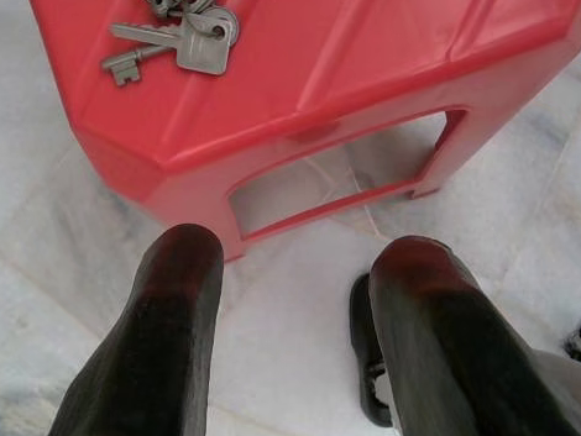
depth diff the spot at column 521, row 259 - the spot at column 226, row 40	428 mm
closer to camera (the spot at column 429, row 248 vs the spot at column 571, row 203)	the spot at column 429, row 248
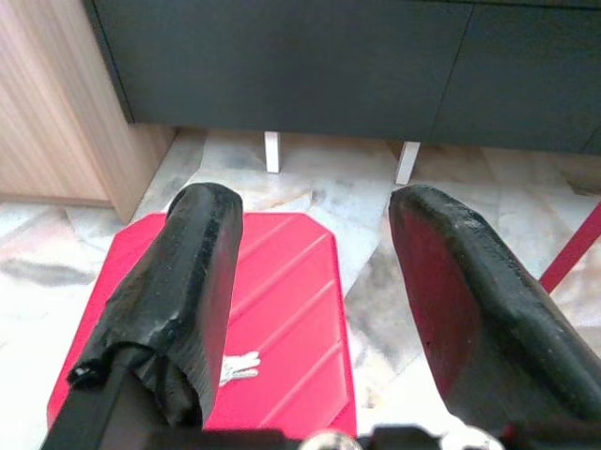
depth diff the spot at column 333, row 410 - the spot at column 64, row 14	-419 mm
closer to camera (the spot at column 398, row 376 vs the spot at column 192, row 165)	the spot at column 398, row 376
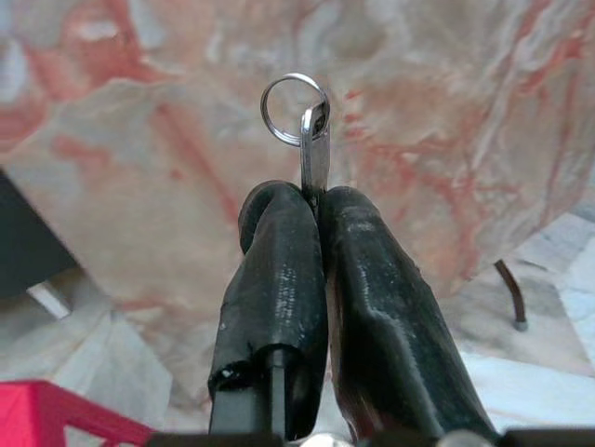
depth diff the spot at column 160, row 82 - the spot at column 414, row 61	-115 mm
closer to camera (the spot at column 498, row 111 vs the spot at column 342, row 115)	the spot at column 342, row 115
